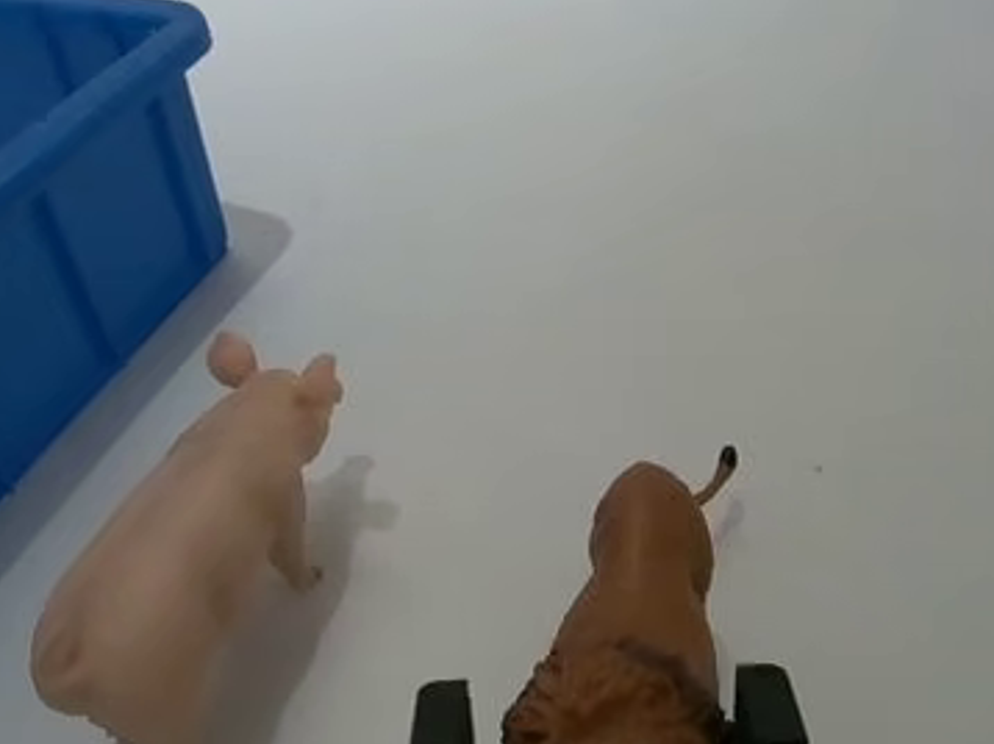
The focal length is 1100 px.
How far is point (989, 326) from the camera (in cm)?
30.0
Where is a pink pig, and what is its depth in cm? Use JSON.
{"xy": [192, 584], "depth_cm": 19.6}
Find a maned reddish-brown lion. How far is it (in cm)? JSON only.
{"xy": [639, 573], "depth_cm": 17.3}
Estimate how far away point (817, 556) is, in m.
0.249
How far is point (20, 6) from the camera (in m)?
0.300
